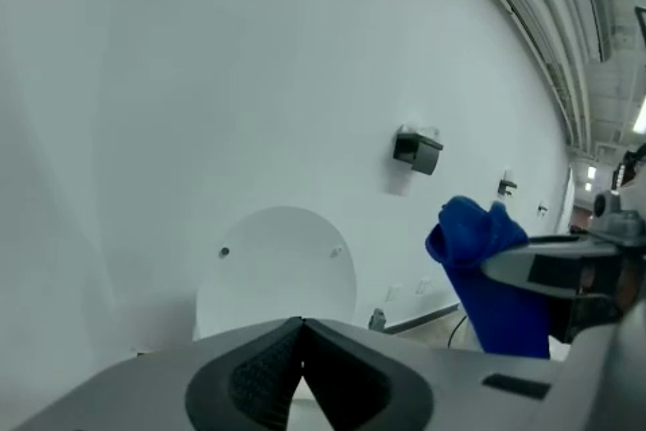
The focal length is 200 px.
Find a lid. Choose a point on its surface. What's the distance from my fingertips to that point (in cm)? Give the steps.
Where the fingertips would meet: at (315, 312), depth ≈ 11.0 cm
Lid: at (275, 272), depth ≈ 41.7 cm
Forward = object depth - fingertip depth = 41.7 - 11.0 = 30.7 cm
Right of the fingertips ≈ -6.2 cm
Down from the fingertips ≈ 5.9 cm
Straight-line distance = √(forward² + right² + down²) = √(30.7² + (-6.2)² + 5.9²) = 31.9 cm
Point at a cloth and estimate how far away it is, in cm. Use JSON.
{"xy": [483, 282], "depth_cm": 11.6}
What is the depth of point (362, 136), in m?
0.675
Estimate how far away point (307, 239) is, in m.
0.426
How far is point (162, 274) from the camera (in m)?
0.595
